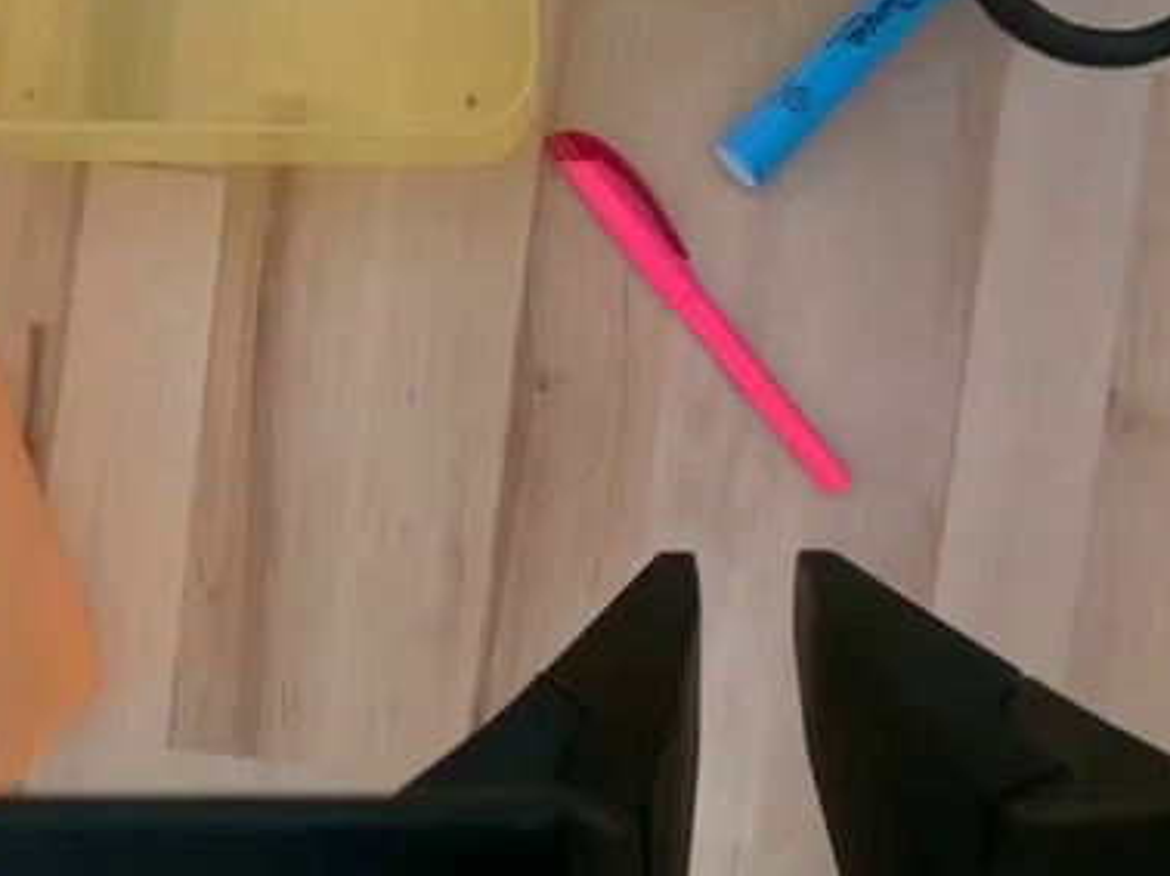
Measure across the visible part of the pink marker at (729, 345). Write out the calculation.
True size ≈ 13.7 cm
Opposite edges: (568, 130), (839, 491)
Size in the image = √((839 - 568)² + (491 - 130)²) = 451 px
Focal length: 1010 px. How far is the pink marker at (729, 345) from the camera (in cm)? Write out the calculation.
Distance = focal length × true size / size in the image = 1010 × 13.7 / 451 = 30.7 cm
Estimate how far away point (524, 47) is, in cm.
30.3
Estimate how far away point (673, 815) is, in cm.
7.4
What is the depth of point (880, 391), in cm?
31.3
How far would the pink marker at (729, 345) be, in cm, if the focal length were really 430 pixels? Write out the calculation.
Distance = focal length × true size / size in the image = 430 × 13.7 / 451 = 13.1 cm
